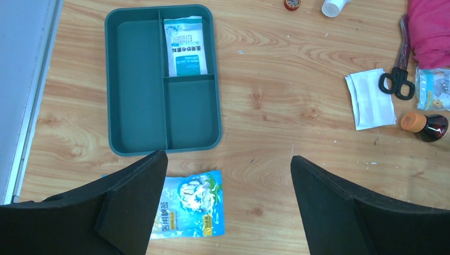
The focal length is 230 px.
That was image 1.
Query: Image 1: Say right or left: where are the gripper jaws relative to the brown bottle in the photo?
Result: left
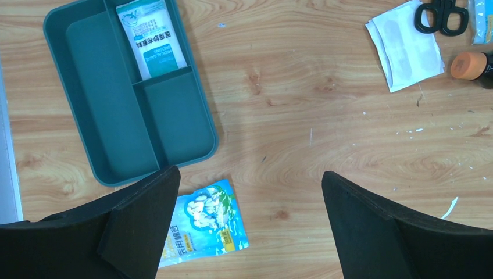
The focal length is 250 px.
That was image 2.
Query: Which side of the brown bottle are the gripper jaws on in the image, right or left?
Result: left
